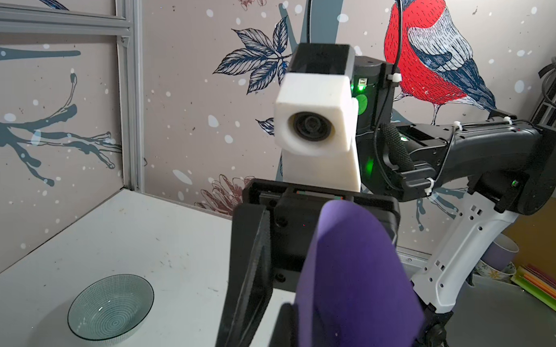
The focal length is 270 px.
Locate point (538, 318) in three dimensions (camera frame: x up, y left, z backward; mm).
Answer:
(-355, -679, -654)

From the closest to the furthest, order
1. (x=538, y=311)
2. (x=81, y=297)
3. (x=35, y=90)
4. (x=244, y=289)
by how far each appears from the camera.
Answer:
1. (x=244, y=289)
2. (x=81, y=297)
3. (x=35, y=90)
4. (x=538, y=311)

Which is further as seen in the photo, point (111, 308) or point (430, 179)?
point (111, 308)

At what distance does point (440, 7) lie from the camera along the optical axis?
1.807 feet

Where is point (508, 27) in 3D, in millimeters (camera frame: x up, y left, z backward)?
(304, -510, -538)

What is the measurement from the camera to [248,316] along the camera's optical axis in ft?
0.452

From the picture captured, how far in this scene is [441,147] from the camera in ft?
0.872

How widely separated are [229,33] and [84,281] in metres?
0.580

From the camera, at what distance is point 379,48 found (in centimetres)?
60.8

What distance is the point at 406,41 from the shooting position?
1.941 feet

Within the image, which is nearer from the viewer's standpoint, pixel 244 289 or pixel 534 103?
pixel 244 289

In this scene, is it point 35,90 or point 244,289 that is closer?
point 244,289

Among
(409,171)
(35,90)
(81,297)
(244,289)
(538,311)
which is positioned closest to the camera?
(244,289)

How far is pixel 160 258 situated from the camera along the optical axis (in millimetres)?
639

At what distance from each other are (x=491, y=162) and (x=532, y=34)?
0.458 meters

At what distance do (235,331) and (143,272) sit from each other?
1.826 feet

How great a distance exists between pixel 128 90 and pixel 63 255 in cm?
39.6

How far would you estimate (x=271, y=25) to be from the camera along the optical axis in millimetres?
635

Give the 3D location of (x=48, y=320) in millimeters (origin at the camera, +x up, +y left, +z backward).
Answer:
(-226, 375, -494)

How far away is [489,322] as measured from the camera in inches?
24.48

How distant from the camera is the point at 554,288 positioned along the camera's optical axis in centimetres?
69.0

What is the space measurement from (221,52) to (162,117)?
25.2 cm

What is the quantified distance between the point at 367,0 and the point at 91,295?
0.753 m
